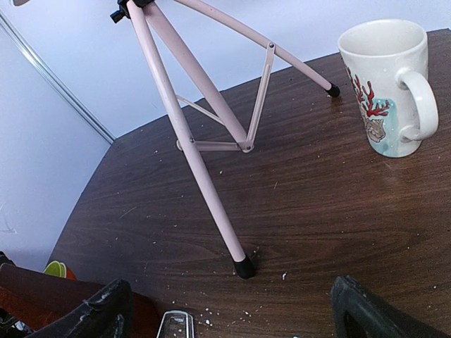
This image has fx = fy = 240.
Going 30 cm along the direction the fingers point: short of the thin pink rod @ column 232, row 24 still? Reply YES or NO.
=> NO
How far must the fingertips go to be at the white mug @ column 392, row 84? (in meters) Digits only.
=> 0.202
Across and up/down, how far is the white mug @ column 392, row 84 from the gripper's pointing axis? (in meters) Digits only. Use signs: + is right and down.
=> [0.140, -0.087]
